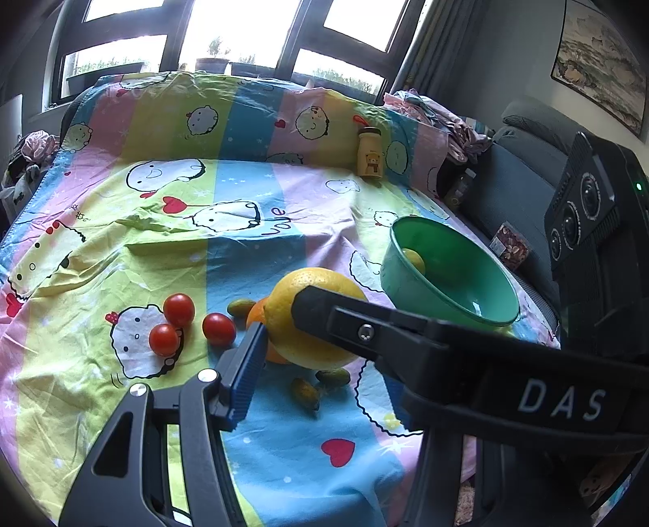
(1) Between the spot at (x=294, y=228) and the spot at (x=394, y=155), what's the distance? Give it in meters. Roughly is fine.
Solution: The distance is about 0.52 m.
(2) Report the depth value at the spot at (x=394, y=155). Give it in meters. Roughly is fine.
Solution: Roughly 0.69 m.
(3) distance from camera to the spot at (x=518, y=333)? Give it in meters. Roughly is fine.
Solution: The depth is 0.34 m.
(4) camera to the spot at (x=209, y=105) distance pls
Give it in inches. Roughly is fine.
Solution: The spot at (x=209, y=105) sits about 17 in away.
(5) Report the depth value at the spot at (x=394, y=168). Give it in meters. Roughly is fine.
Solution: I'd say 0.71 m.
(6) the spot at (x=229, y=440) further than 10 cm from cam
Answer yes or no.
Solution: yes
